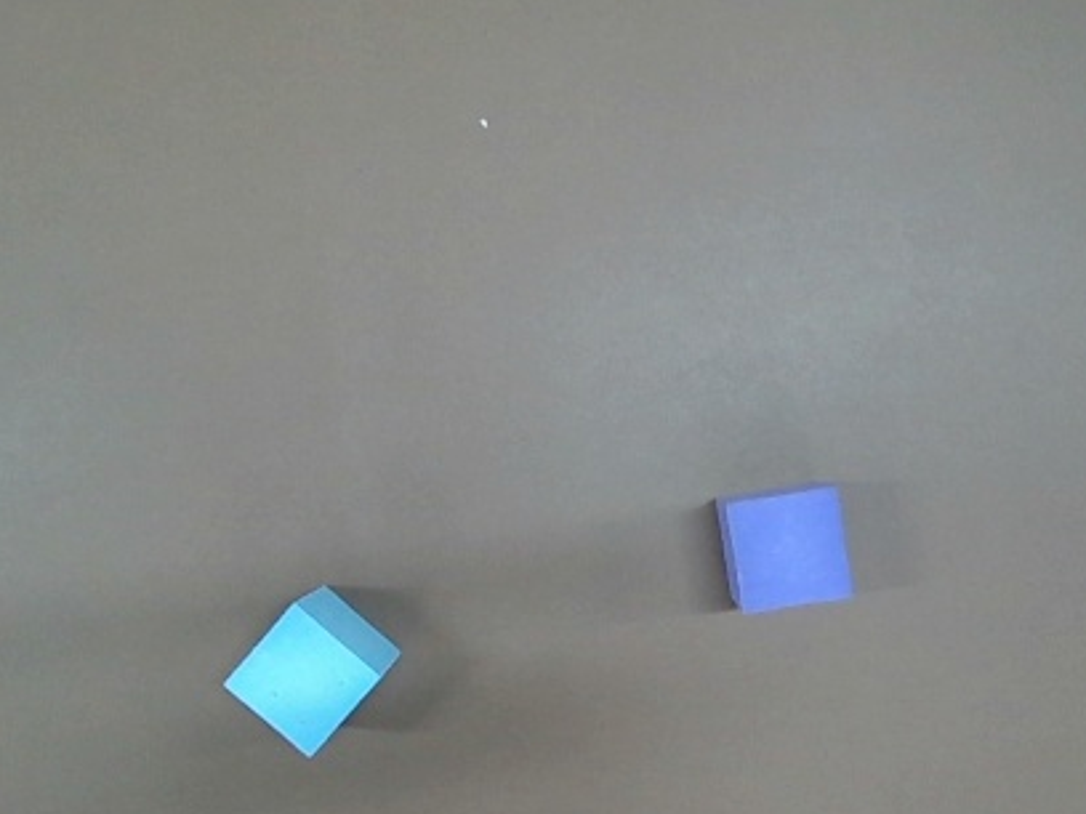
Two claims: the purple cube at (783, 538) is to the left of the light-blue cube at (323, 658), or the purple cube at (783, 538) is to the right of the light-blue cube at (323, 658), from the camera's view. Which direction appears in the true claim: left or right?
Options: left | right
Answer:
right
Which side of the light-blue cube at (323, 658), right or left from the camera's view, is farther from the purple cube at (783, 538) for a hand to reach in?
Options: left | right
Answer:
left
